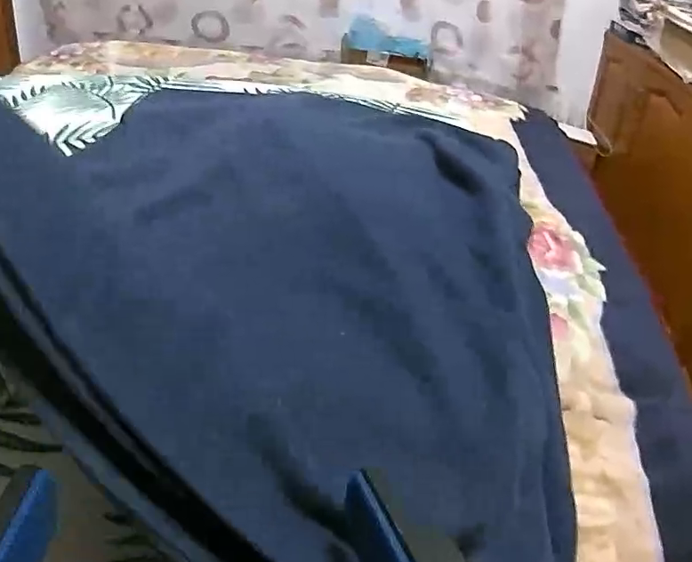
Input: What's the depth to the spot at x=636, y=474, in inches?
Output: 19.7
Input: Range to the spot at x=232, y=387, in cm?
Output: 13.4
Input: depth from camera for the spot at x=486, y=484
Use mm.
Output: 147
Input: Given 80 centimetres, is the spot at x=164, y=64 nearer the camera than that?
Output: no
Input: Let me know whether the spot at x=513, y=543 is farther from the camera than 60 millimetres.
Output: yes
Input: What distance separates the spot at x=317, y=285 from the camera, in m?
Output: 0.187
